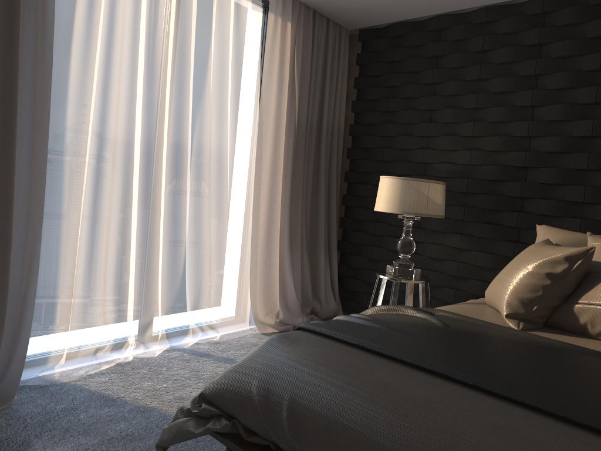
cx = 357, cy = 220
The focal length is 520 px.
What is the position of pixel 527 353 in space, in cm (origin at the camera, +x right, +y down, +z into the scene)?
(57, 44, 171)

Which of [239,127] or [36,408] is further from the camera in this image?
[239,127]

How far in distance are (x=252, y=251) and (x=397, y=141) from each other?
141cm

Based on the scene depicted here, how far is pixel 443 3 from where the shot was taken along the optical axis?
3.63 m

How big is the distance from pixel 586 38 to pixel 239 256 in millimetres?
2693

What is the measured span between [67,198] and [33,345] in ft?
2.47

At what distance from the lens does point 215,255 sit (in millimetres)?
3529

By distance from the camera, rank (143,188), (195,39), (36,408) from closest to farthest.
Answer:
(36,408) → (143,188) → (195,39)

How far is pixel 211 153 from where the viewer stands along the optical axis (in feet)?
11.2

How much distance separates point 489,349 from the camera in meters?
1.72

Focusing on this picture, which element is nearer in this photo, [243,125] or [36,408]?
[36,408]

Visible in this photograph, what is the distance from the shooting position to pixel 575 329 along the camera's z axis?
213cm

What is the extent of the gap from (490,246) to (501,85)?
1095mm

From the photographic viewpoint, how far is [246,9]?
11.4 feet

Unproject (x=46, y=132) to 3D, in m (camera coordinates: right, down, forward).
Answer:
(-1.47, -0.42, 2.45)

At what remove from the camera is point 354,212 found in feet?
14.2

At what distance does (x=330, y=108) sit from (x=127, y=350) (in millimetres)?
2427

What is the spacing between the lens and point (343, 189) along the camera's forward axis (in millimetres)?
4550

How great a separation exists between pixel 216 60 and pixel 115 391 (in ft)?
6.78

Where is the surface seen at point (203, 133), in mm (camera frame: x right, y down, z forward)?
(-977, -556, 3290)

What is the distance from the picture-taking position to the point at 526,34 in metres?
3.40

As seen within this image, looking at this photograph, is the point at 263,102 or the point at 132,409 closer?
the point at 132,409

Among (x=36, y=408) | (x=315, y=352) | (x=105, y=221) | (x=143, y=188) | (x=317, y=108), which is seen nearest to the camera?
(x=315, y=352)
